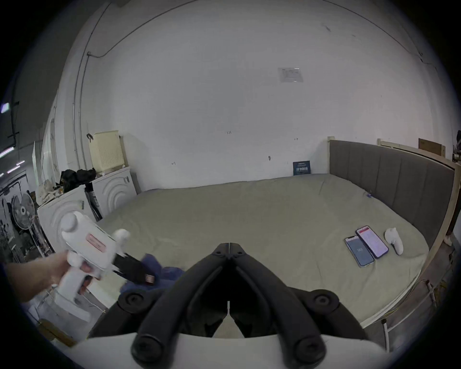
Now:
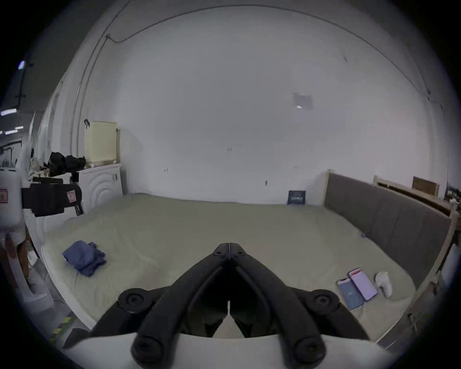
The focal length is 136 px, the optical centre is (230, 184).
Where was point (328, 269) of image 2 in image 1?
[334, 228]
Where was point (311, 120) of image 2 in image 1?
[303, 92]
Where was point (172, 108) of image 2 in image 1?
[168, 105]
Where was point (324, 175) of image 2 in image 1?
[325, 143]
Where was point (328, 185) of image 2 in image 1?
[330, 152]
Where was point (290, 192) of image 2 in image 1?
[294, 163]
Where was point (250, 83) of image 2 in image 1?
[237, 67]
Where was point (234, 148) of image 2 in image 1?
[233, 130]
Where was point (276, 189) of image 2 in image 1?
[280, 161]
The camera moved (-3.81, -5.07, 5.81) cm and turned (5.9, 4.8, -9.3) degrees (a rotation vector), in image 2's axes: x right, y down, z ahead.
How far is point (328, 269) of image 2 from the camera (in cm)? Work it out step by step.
Match in image 1: (334, 228)
Lens distortion: too large to triangulate
Estimated depth ≈ 38.3 cm
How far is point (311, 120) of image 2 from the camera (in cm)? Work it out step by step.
Match in image 1: (303, 92)
Lens distortion: too large to triangulate
Estimated depth ≈ 103.6 cm
